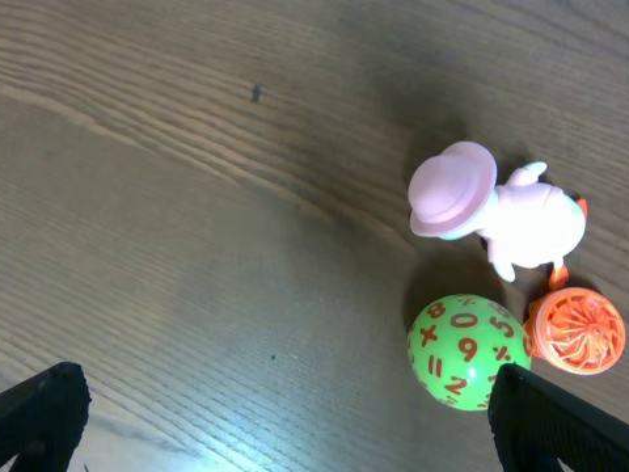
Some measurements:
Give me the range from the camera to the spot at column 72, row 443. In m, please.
Depth: 0.088 metres.
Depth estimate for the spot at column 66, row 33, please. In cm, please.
33.7 centimetres, roughly.
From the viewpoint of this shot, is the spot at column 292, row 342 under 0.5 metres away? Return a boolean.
true
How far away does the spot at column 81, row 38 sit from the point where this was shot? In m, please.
The depth is 0.336 metres.
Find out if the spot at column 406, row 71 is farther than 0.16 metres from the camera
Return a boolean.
true
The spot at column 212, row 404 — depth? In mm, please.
283 millimetres, roughly.
